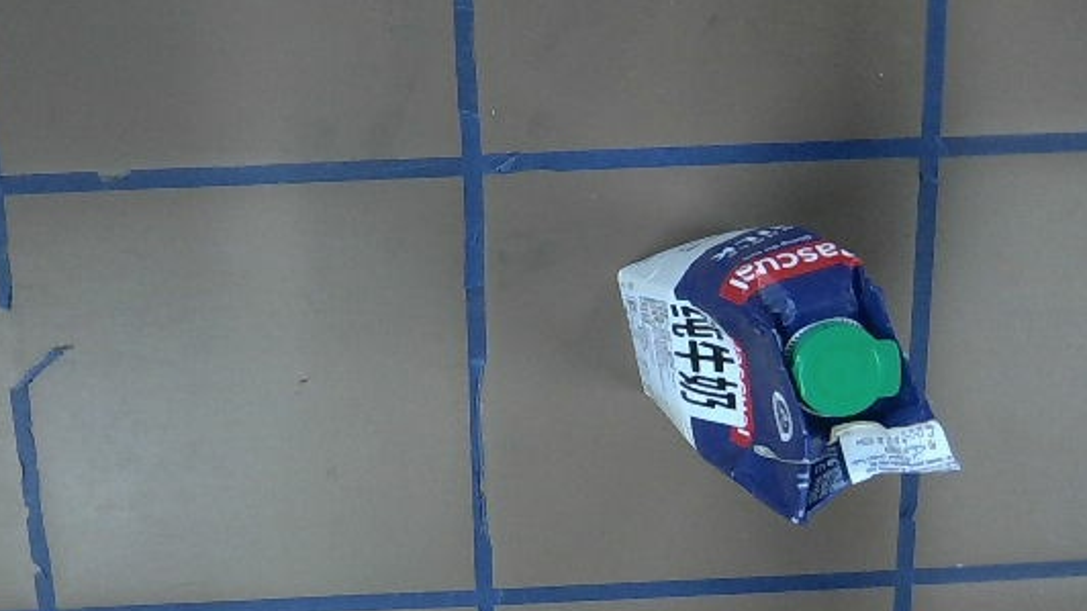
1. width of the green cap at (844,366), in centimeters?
3.5 cm
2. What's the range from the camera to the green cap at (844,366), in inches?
12.4 in
